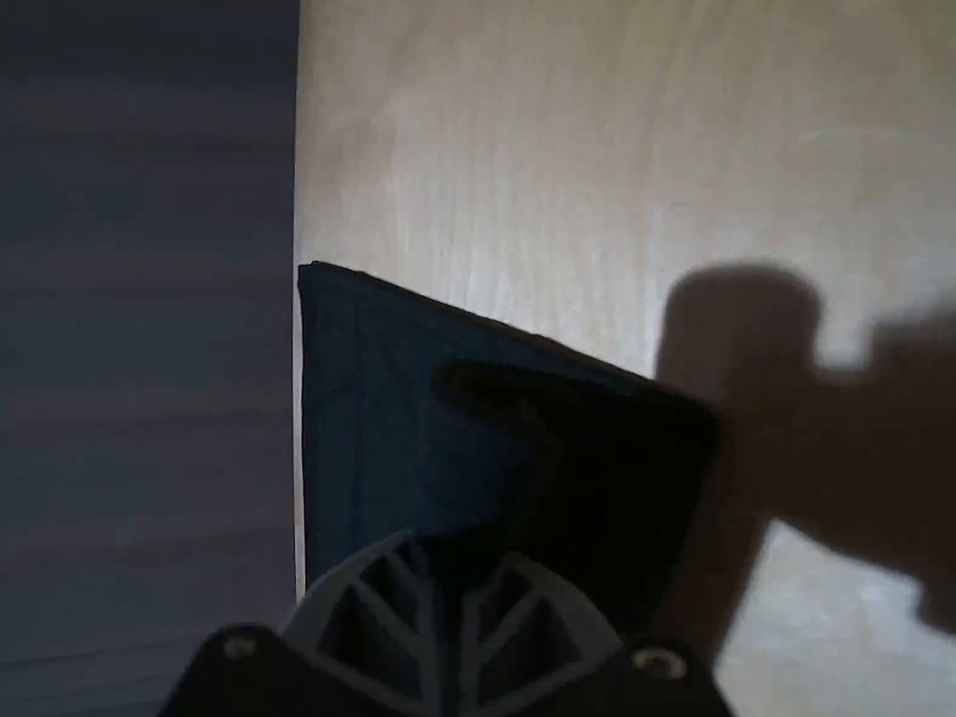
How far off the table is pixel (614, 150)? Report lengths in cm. approx. 0 centimeters
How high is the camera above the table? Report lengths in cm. approx. 11 centimeters
